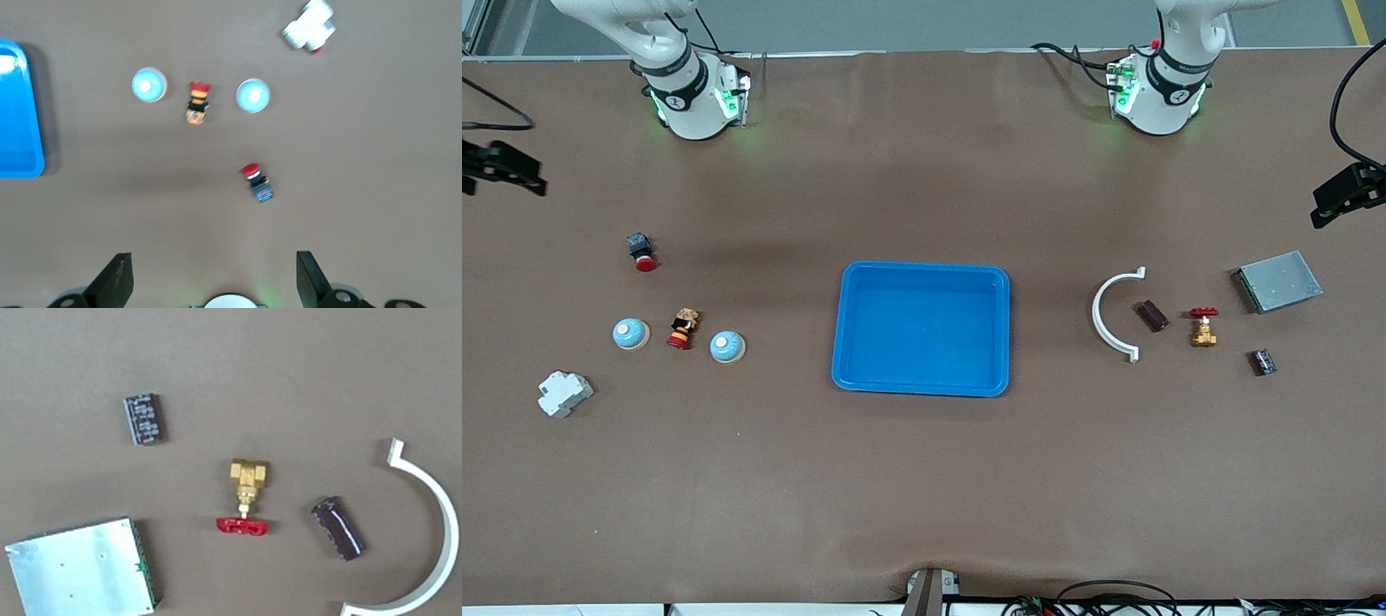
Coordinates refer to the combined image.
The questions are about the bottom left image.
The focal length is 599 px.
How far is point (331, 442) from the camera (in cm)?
59.9
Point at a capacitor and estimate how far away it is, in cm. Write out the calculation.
Position in the image: (336, 525)
Endpoints: (322, 499), (355, 558)
Size in pixels = sqrt((355 - 322)^2 + (558 - 499)^2) = 68 px
Physical size ≈ 6.7 cm
Distance from the camera = focal length * physical size / size in pixels = 599 * 6.7 / 68 = 59.0 cm
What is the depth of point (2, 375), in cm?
59.6
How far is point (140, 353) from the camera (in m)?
0.59
